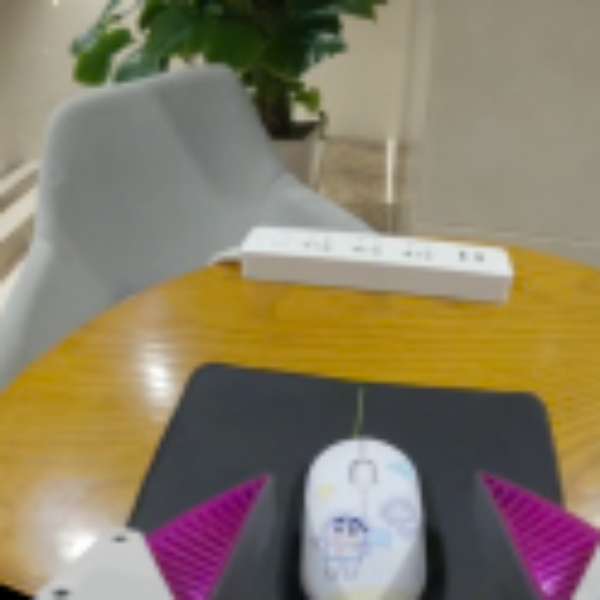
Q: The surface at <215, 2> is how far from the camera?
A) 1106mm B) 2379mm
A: A)
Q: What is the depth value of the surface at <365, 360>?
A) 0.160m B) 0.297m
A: B)
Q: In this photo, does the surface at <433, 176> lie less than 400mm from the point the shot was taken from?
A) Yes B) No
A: B)
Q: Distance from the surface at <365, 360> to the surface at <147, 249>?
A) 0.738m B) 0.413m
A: A)
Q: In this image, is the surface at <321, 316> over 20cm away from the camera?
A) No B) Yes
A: B)
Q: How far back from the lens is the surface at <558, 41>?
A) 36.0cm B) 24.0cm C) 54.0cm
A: C)
